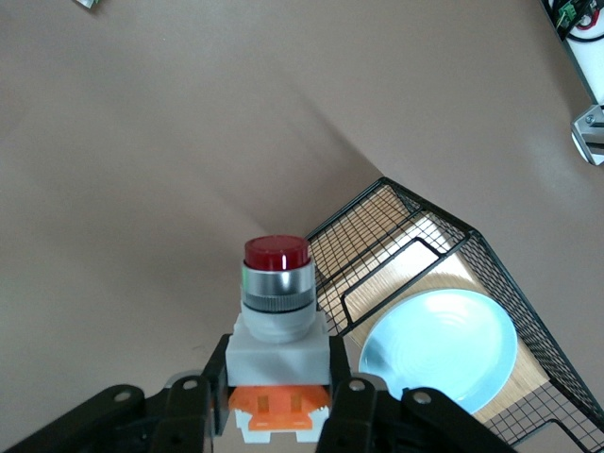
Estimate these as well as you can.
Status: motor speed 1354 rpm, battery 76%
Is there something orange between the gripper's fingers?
Yes, there is.
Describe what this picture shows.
A black gripper holds a white and orange part with a red top above a plain surface, next to a black wire basket with a light blue round dish and a wooden board in it.
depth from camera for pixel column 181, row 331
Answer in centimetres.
56.9 cm
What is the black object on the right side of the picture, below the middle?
A wire mesh basket
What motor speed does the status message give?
1354 rpm
